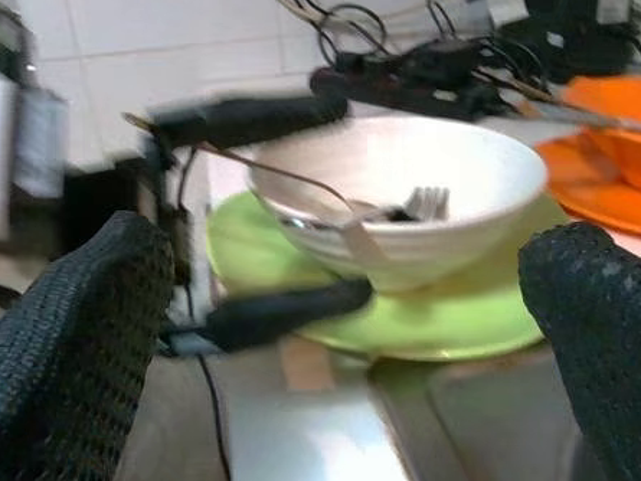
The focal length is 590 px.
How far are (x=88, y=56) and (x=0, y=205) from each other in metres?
0.745

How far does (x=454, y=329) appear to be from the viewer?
268mm

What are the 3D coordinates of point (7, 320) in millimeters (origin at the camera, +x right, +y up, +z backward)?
(-36, -9, -67)

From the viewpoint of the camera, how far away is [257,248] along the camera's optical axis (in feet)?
1.144

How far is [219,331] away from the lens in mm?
200

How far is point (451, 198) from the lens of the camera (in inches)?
13.88

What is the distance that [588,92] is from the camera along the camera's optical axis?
0.455 m

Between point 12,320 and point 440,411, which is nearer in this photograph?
point 12,320

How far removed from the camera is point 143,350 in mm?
86

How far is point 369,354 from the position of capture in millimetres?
273

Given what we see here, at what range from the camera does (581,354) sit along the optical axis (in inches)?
3.29

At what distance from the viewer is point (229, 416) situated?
249 millimetres

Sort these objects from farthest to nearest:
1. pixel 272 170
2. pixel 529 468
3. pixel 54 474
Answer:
pixel 272 170 > pixel 529 468 > pixel 54 474

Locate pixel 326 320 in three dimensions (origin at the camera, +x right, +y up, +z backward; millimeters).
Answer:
(2, -27, -202)

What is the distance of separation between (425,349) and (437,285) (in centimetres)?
5.8

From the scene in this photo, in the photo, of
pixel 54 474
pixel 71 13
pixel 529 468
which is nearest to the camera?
pixel 54 474

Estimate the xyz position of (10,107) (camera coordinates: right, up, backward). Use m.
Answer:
(-0.080, 0.034, -0.147)

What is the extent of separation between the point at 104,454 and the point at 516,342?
212 millimetres

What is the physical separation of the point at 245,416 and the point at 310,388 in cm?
3.0

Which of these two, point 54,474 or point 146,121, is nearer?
point 54,474

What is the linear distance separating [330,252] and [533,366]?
104 millimetres

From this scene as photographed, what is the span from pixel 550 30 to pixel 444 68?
181 millimetres

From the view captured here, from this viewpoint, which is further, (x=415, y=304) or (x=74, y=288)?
(x=415, y=304)
